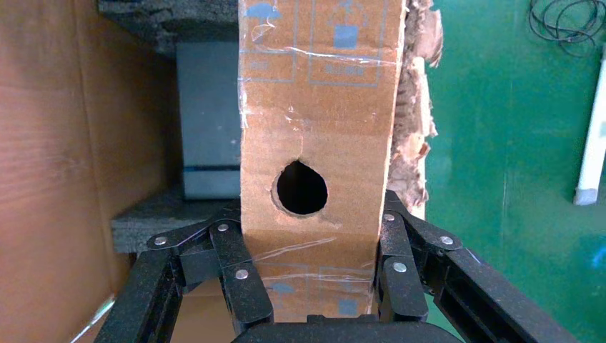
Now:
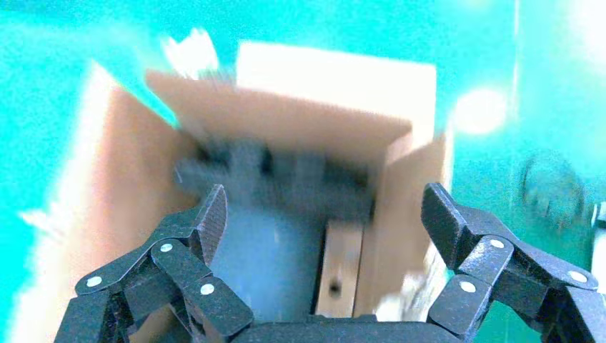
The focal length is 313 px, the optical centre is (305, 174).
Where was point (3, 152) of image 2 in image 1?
out of view
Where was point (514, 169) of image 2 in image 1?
out of view
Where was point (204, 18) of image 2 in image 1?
out of view
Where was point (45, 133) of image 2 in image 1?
out of view
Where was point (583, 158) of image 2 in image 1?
out of view
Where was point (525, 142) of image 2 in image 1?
out of view
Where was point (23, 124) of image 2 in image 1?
out of view
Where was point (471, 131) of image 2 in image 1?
out of view
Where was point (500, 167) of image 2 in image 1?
out of view
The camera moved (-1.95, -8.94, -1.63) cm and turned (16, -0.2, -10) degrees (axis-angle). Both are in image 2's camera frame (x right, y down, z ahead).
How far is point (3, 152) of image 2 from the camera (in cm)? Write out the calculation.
Match in image 1: out of view, so can't triangulate
Estimated depth ≈ 40.7 cm
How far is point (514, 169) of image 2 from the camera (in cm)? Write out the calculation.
Match in image 1: out of view, so can't triangulate
Estimated depth ≈ 43.8 cm
